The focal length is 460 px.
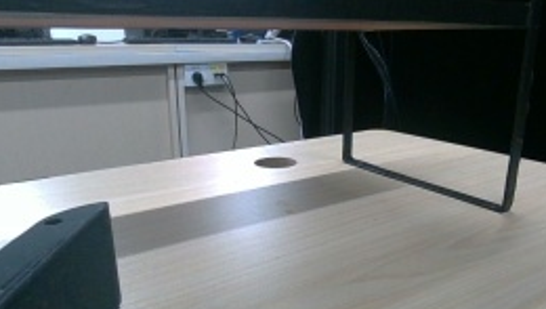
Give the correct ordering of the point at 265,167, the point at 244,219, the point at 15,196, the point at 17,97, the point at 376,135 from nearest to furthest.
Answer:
the point at 244,219 → the point at 15,196 → the point at 265,167 → the point at 376,135 → the point at 17,97

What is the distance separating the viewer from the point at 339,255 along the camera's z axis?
31.0 cm

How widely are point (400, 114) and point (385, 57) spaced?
19.6 centimetres

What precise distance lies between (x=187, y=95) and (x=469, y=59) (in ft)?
3.201

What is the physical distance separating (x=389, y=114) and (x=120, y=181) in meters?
1.192

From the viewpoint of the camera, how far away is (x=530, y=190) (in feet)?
1.447

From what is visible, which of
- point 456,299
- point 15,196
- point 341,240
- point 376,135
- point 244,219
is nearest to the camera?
point 456,299

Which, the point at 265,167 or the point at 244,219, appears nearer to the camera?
the point at 244,219

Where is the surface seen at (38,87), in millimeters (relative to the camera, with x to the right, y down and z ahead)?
(-725, -207, 1467)

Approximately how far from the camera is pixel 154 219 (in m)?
0.383

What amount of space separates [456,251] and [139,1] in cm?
25.6

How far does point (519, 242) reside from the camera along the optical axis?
32.5 centimetres

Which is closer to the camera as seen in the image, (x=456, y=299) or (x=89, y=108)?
(x=456, y=299)

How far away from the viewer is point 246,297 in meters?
0.262

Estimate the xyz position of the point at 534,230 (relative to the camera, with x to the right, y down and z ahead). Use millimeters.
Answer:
(207, 60, 346)

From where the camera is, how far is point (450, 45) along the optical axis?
1306mm

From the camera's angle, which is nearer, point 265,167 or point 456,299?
point 456,299

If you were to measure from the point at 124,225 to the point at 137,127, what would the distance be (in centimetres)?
132.9

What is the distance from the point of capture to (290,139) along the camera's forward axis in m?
1.985

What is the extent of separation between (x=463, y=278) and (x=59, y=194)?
1.214 feet

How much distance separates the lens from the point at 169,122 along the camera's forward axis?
1700 millimetres

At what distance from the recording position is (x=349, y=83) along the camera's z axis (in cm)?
53.5

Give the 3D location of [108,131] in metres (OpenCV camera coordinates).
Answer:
(-0.560, -0.077, 1.594)
